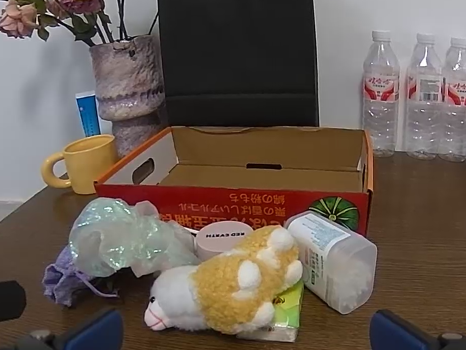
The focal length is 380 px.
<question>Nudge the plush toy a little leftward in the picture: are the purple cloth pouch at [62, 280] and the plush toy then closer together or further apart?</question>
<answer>closer together</answer>
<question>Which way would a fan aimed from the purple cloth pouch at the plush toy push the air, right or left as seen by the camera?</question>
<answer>right</answer>
